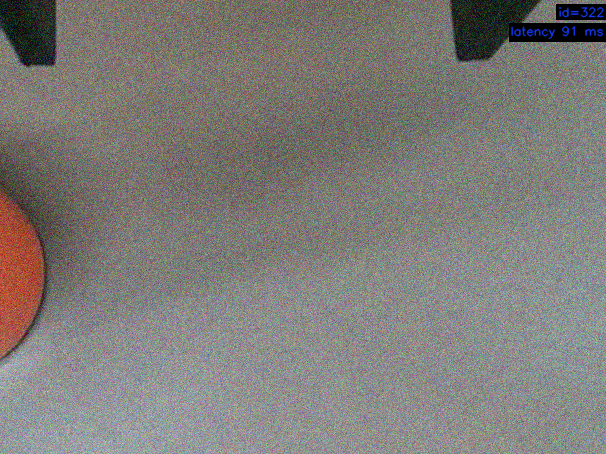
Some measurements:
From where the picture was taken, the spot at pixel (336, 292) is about sixty-one centimetres away.
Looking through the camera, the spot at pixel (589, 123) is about sixty-nine centimetres away.
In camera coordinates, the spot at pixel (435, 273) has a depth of sixty-three centimetres.
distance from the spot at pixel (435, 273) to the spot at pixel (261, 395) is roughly nineteen centimetres
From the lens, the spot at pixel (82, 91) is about sixty-one centimetres away.
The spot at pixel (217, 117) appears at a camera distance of sixty-three centimetres.
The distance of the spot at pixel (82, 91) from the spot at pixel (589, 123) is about forty-seven centimetres.
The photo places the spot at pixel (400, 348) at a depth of sixty-one centimetres.
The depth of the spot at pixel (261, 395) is fifty-seven centimetres.
